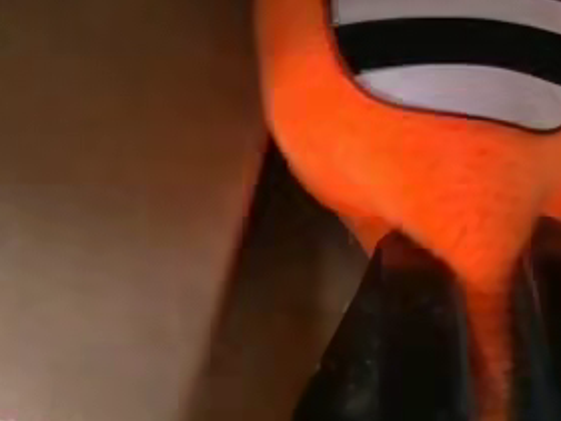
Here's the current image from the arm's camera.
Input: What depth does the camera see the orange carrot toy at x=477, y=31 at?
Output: approximately 9.0 cm
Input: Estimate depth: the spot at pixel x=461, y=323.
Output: approximately 7.4 cm
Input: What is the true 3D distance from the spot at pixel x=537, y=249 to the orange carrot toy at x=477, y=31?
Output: approximately 2.7 cm
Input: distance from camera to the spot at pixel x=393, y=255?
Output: approximately 8.2 cm
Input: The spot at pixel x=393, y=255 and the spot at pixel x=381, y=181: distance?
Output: approximately 1.1 cm
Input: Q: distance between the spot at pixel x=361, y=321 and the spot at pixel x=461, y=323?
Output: approximately 0.9 cm
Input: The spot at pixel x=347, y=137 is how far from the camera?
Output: approximately 9.2 cm
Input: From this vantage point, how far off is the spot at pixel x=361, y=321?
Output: approximately 7.5 cm
